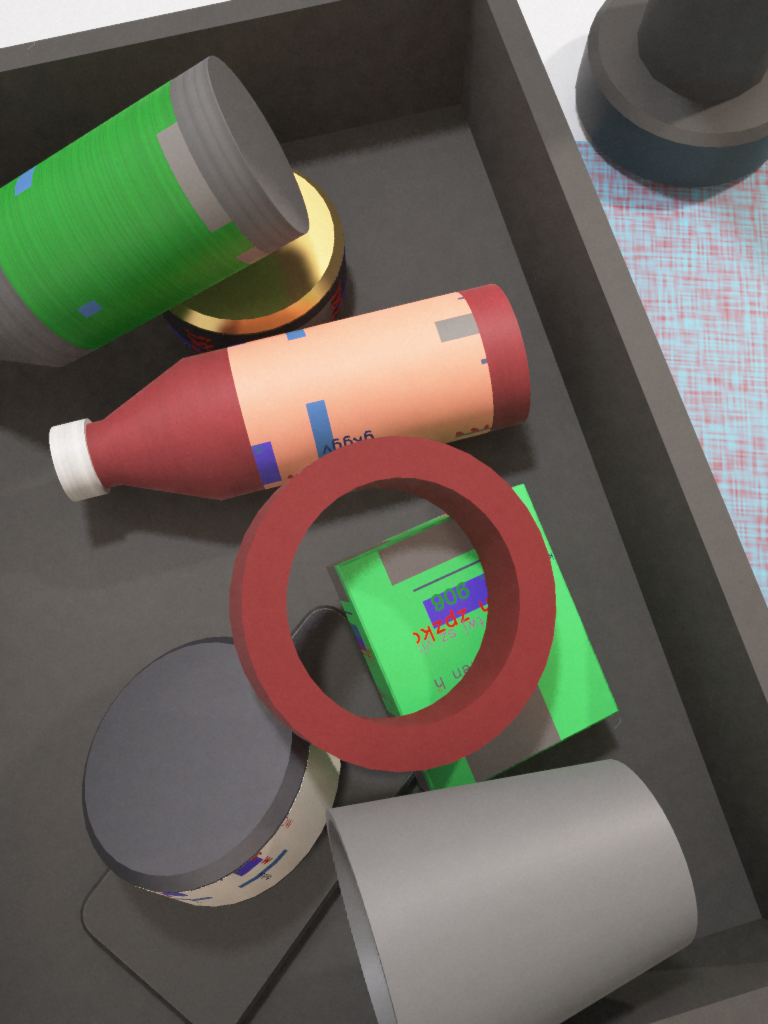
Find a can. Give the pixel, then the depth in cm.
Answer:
(202, 782), 27.8 cm

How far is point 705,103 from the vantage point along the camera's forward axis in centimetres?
38.6

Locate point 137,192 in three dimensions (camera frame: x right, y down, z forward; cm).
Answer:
(-8.1, -10.5, 28.6)

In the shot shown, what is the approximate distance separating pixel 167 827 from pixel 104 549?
0.127 meters

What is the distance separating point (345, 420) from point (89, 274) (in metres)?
0.102

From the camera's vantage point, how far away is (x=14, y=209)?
0.299m

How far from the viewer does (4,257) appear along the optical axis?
0.300 m

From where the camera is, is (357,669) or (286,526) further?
(357,669)

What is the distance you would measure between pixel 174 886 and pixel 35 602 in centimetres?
13.8

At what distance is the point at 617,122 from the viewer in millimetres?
394

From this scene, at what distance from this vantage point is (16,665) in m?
0.342

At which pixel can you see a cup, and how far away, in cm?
[511,895], 22.2 cm

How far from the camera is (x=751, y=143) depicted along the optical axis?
38.6 cm

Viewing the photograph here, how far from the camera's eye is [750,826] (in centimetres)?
30.5

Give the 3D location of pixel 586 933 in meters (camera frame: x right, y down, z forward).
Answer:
(0.052, 0.108, 0.224)

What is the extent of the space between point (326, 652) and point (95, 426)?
0.123 m

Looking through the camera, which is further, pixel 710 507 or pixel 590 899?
pixel 710 507

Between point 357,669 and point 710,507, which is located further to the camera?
point 357,669

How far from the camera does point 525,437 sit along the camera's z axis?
0.372 m
